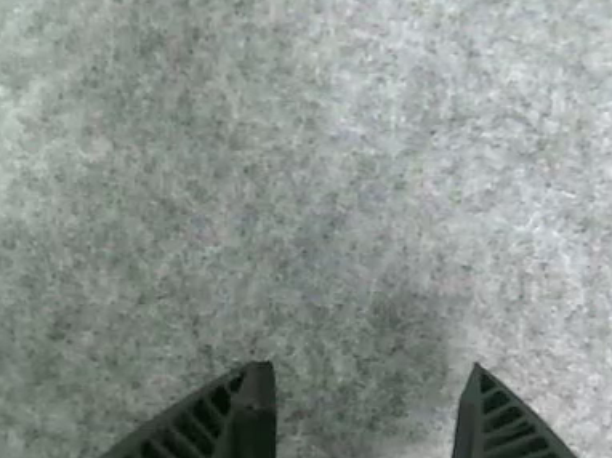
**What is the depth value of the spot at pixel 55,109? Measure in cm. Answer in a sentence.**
The distance from the camera to the spot at pixel 55,109 is 14.0 cm.

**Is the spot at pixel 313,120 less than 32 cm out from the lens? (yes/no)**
Yes.

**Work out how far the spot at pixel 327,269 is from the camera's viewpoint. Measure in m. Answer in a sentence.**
The z-distance from the camera to the spot at pixel 327,269 is 0.137 m.

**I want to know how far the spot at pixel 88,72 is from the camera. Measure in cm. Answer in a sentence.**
In camera coordinates, the spot at pixel 88,72 has a depth of 14.2 cm.

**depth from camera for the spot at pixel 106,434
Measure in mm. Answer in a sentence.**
In camera coordinates, the spot at pixel 106,434 has a depth of 133 mm.

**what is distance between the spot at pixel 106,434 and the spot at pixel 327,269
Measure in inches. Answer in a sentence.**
The spot at pixel 106,434 and the spot at pixel 327,269 sit about 2.0 in from each other.

